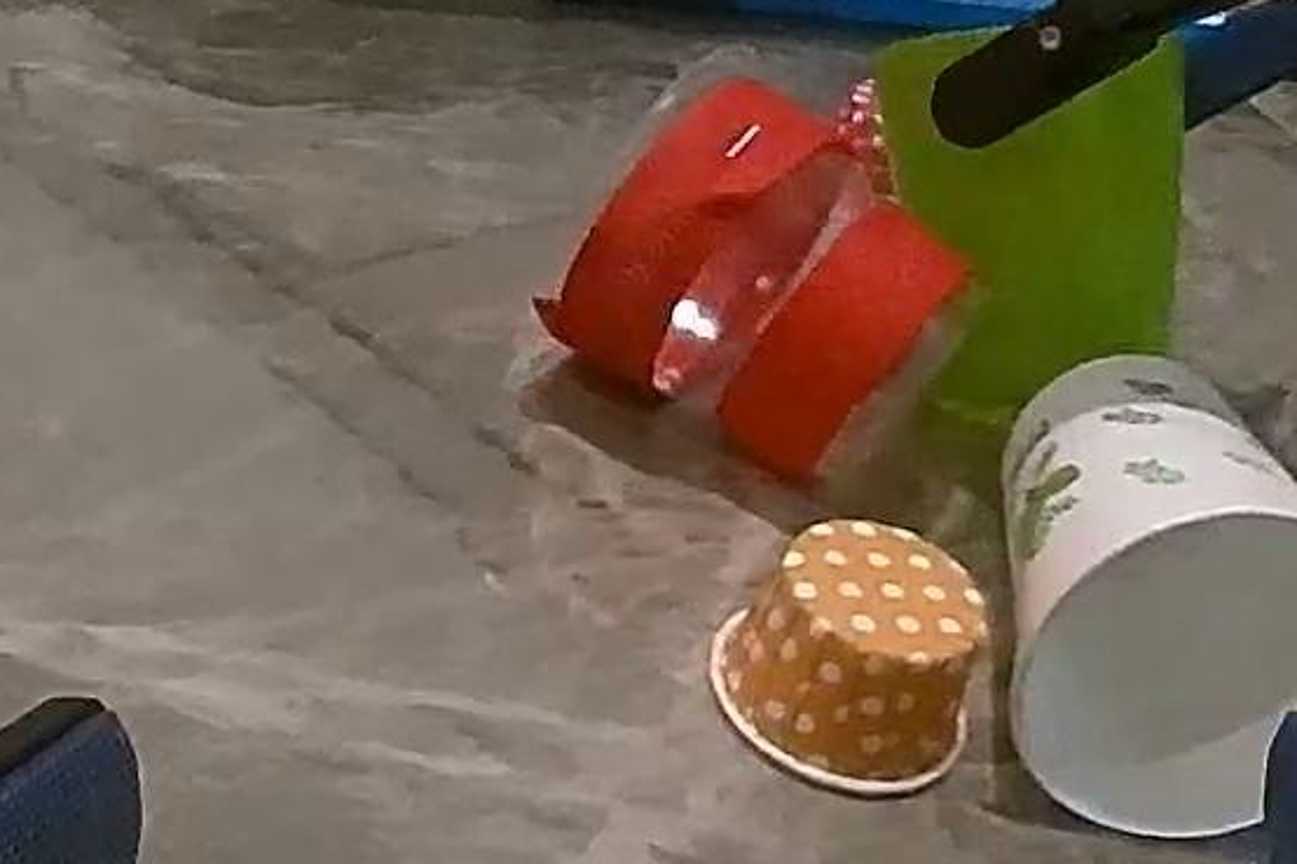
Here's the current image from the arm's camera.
If the arm must approach the orange dotted cup at pixel (846, 666) from the side without crossing over the green cup at pixel (1068, 211) in the image, should it come from the left or right?
left

To reach the orange dotted cup at pixel (846, 666) from the image centre, should the gripper move away from or towards the image's right edge?
towards

If a curtain were drawn across the photo starting from the right edge, would the white paper cup at pixel (1185, 593) be hidden before the centre is?
yes

